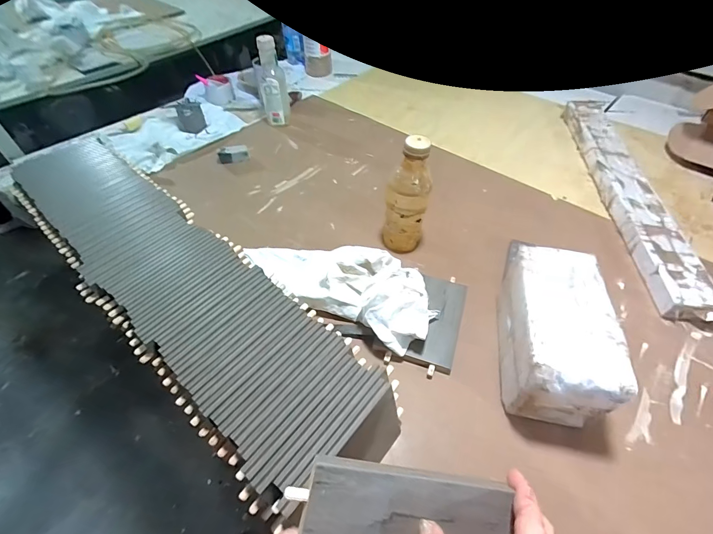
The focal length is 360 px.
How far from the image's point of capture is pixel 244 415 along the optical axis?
0.363 metres

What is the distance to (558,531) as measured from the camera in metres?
0.389

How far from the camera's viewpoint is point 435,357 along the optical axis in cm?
50.8

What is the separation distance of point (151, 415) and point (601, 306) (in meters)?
1.480

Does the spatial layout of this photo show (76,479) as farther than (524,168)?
Yes

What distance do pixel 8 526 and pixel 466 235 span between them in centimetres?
165.7

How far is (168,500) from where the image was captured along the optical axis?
1.159m

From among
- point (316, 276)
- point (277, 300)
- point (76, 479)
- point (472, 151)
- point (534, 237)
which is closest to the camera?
point (277, 300)

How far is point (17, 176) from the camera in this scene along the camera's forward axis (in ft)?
2.063

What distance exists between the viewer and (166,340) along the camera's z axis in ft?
1.381

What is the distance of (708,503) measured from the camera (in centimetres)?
40.6

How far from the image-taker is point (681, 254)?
0.602 meters

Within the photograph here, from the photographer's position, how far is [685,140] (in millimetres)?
823

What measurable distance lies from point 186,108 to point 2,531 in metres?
1.437

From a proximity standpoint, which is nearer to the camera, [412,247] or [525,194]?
[412,247]

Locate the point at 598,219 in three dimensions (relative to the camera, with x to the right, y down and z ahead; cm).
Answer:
(48.8, -9.7, 71.6)

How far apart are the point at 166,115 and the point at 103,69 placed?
45.3cm

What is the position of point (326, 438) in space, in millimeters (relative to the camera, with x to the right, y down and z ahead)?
(-30, 169, 349)

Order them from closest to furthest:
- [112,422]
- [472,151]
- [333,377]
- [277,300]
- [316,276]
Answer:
[333,377], [277,300], [316,276], [472,151], [112,422]

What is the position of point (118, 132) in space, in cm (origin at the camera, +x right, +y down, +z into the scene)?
(-64.2, -36.4, 95.7)

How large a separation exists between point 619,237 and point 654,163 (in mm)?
311

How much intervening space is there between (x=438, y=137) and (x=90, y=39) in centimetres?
140.1

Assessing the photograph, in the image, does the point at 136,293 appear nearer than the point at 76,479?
Yes
